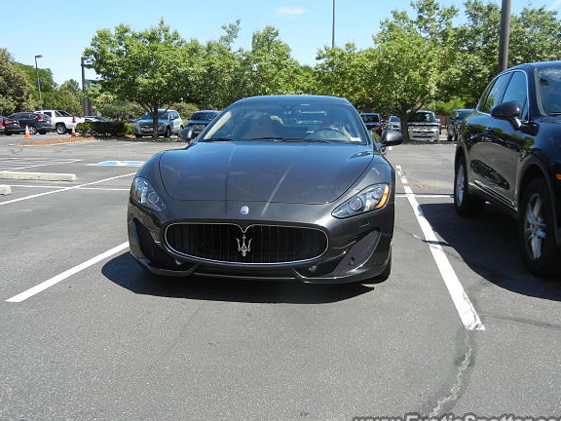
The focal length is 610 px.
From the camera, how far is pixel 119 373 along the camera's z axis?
10.0ft

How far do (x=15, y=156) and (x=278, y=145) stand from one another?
17817mm

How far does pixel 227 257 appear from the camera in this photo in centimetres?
403

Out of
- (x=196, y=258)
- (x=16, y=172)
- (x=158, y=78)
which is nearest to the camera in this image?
(x=196, y=258)

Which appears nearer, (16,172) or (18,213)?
(18,213)

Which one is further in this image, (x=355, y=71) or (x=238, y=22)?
(x=238, y=22)

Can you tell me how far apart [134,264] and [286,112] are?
6.63 ft

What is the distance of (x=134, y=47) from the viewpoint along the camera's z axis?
34163 mm

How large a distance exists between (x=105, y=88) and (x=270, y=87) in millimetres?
10146

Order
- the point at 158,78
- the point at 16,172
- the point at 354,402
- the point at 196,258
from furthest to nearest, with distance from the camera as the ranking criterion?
the point at 158,78 > the point at 16,172 > the point at 196,258 > the point at 354,402

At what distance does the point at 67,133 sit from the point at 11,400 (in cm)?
4471

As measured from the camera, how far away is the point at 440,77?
33.7 meters

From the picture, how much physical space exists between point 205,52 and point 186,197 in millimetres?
39027

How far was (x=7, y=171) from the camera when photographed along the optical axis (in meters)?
13.3

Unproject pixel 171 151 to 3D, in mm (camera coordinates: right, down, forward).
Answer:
(-904, -491, 5062)

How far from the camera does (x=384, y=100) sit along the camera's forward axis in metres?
33.8

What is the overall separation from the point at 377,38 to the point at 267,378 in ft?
116

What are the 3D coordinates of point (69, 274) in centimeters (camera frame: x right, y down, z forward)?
(-171, 52, 491)

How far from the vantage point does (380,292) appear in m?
4.50

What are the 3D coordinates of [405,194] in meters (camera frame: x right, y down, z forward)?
(2.09, -0.27, 10.20)

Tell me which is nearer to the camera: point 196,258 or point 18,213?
point 196,258

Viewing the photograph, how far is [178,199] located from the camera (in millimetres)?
4164

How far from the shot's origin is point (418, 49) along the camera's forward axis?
32852 millimetres
